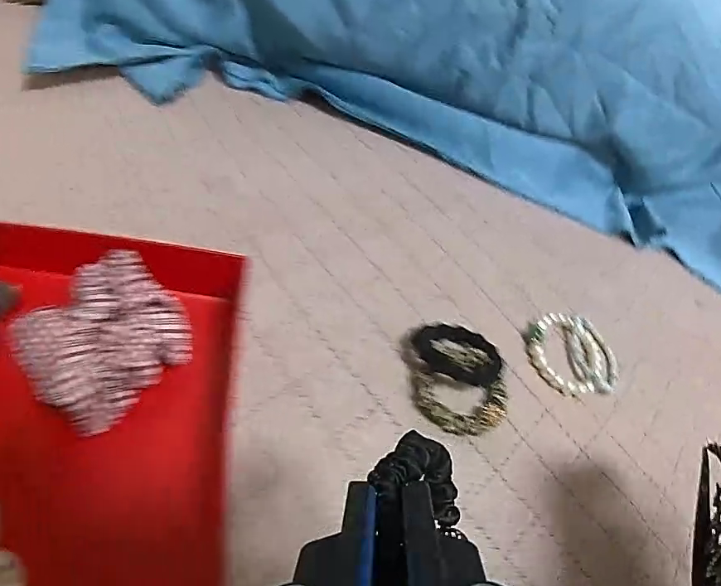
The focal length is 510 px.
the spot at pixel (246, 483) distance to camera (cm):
21.4
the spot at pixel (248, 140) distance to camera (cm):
41.1
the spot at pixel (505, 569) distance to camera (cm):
21.7
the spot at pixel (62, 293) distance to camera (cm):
24.5
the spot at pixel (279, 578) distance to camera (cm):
18.6
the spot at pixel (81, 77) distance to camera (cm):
41.4
